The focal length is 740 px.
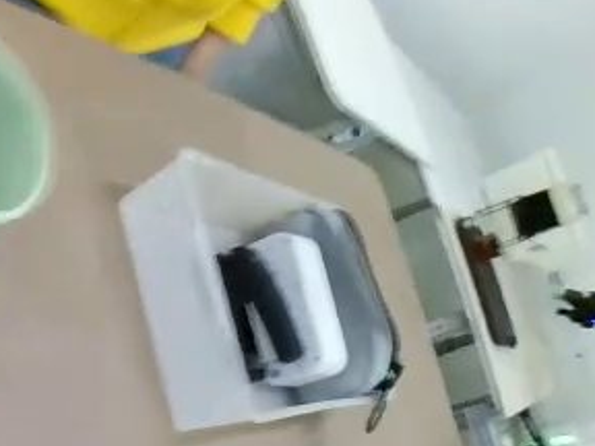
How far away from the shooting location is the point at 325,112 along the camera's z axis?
1.374 meters

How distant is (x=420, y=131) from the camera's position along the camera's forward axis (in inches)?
71.24

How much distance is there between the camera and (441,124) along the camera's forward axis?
2642 mm

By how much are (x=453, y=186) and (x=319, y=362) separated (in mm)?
1812

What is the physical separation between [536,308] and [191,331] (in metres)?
2.697

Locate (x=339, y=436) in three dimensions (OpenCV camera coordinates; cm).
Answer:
(4.8, 22.7, 77.4)

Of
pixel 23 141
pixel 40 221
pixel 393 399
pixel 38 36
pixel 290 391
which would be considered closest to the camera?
pixel 23 141

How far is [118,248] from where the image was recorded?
22.27 inches

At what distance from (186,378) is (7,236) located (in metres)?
0.171

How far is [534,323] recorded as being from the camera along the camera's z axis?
110.89 inches

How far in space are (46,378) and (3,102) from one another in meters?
0.221

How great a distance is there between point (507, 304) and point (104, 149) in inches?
79.62

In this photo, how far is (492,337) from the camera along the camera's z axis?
207.7 centimetres

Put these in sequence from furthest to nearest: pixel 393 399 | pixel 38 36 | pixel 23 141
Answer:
pixel 393 399
pixel 38 36
pixel 23 141

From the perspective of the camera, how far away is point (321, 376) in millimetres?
666

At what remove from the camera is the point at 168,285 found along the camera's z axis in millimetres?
555

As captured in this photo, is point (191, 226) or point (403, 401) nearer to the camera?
point (191, 226)

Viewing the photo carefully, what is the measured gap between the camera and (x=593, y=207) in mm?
3579

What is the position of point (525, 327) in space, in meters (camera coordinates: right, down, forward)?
(0.839, 0.358, 2.628)

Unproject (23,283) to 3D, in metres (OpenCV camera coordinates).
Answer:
(-0.177, 0.036, 0.461)

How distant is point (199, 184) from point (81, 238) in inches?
4.88

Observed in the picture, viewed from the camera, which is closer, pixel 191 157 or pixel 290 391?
pixel 191 157

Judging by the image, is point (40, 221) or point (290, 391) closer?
point (40, 221)
